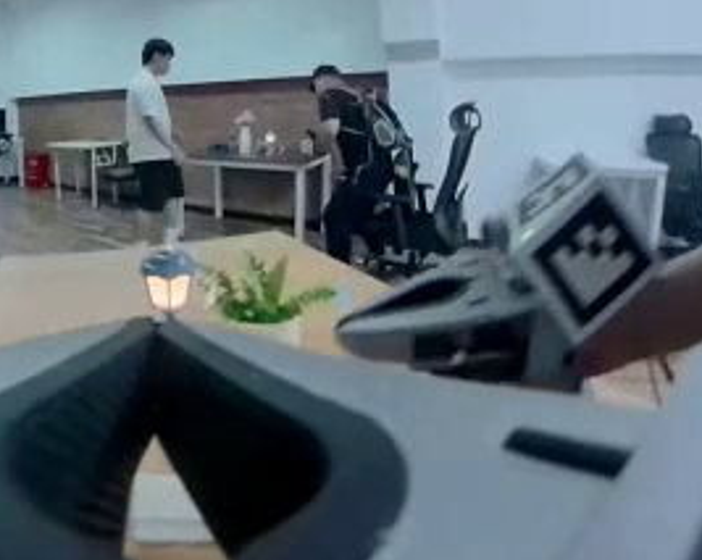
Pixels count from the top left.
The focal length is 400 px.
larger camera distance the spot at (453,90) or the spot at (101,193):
the spot at (101,193)
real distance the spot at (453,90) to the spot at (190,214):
2.68 m
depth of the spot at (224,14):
3.08 m
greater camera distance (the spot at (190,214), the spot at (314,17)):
the spot at (190,214)
